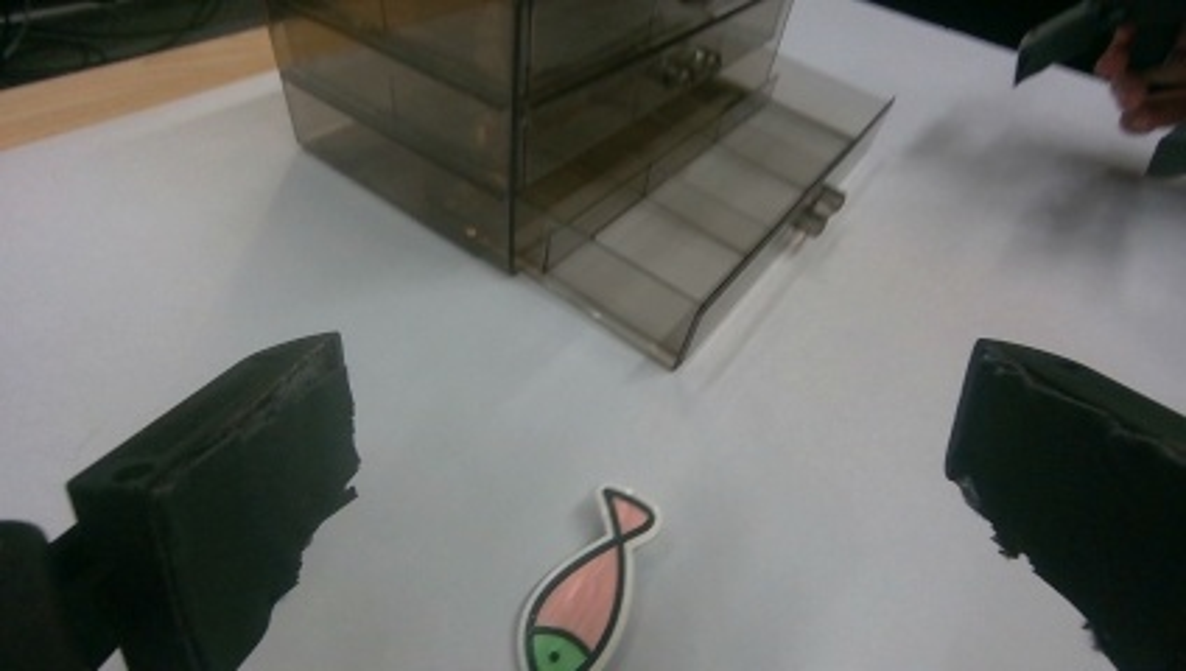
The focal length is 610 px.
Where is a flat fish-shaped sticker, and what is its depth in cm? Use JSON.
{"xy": [591, 585], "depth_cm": 15.5}
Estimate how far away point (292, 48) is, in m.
0.245
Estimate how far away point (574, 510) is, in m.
0.178
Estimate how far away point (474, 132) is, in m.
0.206
